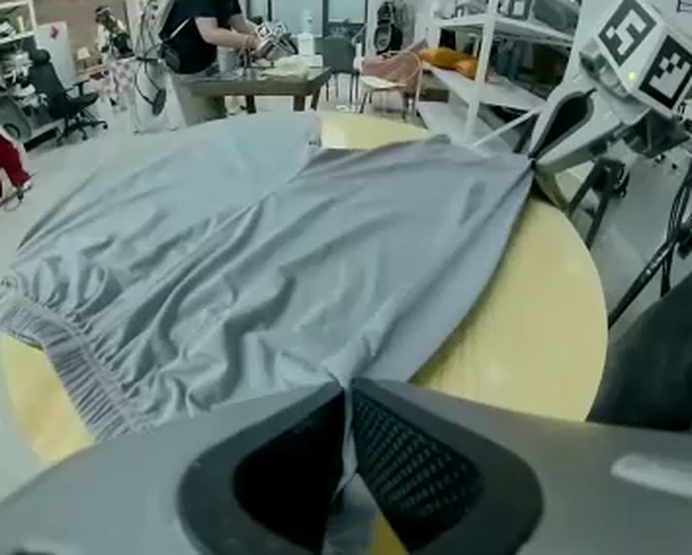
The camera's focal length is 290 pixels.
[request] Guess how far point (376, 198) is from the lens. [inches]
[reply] 11.4 in.
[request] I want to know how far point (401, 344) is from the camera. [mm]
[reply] 179 mm.
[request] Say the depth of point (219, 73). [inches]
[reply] 50.6 in.
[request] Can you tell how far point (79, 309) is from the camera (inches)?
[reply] 6.2 in.
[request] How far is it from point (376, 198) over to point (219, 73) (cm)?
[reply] 158.9 cm.
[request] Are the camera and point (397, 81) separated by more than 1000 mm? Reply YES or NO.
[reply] YES.
